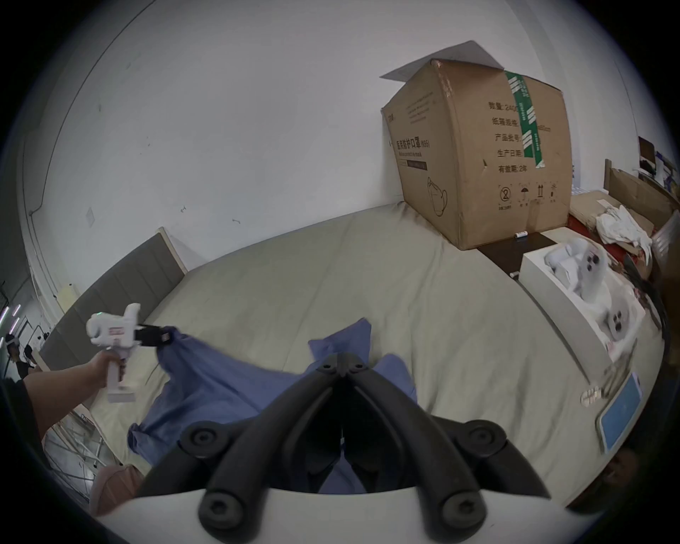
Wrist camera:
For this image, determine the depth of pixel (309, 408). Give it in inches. 2.6 inches
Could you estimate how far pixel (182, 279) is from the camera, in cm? 106.7 centimetres
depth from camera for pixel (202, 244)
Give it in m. 1.103 metres
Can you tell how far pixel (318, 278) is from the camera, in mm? 559 millimetres
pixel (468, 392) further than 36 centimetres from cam no
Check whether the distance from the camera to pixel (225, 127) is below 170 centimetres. yes
